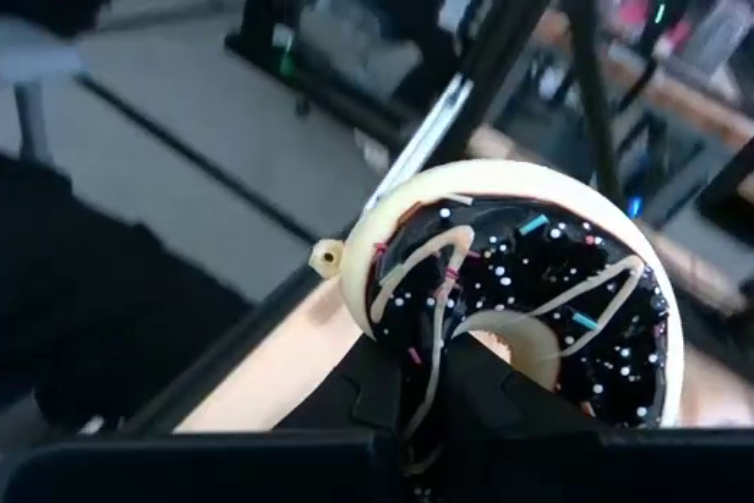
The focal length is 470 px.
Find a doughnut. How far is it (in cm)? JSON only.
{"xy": [494, 250], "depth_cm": 8.5}
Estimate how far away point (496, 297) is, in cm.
8.7
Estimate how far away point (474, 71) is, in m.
0.420
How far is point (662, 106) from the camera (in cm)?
121.3
